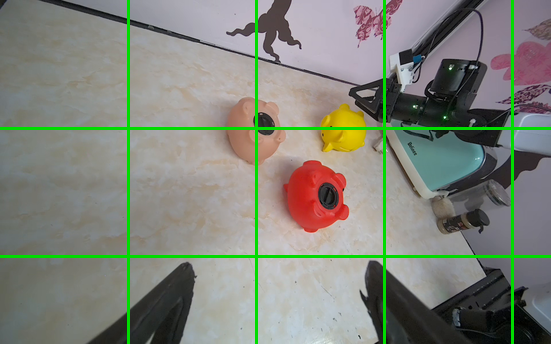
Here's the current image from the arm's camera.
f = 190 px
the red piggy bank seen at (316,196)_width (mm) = 115
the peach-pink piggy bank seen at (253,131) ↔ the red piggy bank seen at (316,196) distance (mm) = 150
